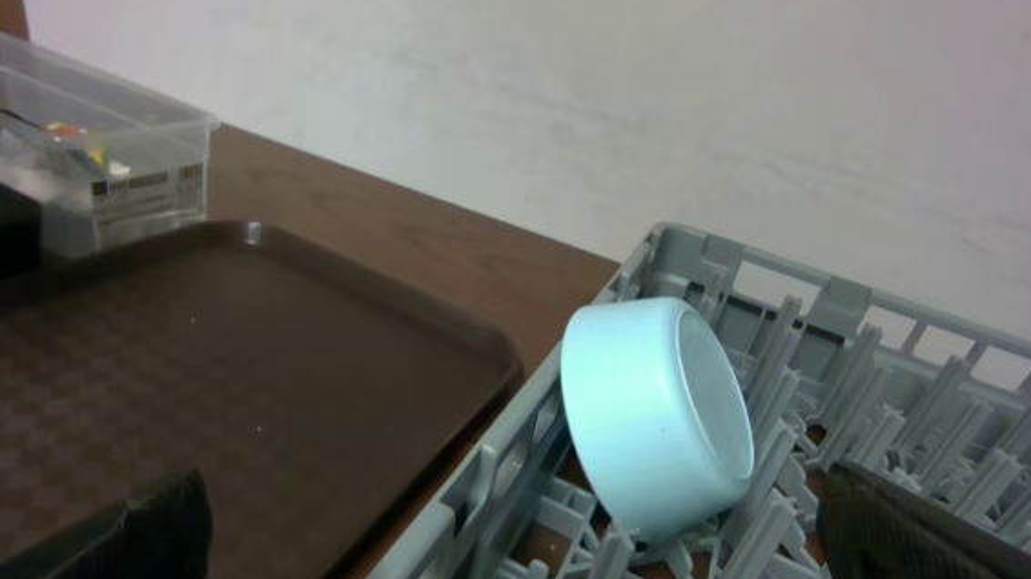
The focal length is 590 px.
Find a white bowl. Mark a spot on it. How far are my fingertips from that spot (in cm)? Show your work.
Where the fingertips would meet: pixel (517, 516), depth ≈ 9.5 cm
White bowl: pixel (662, 412), depth ≈ 24.4 cm
Ahead = object depth − fingertip depth = 24.4 − 9.5 = 14.9 cm
Right of the fingertips ≈ 5.9 cm
Down from the fingertips ≈ 1.2 cm
Distance = √(ahead² + right² + down²) = √(14.9² + 5.9² + 1.2²) = 16.1 cm
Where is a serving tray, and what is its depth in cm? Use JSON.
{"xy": [217, 375], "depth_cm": 35.8}
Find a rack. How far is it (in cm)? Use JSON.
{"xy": [543, 523], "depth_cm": 30.9}
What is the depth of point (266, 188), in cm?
62.0
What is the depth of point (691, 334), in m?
0.28
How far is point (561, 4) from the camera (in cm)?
56.0
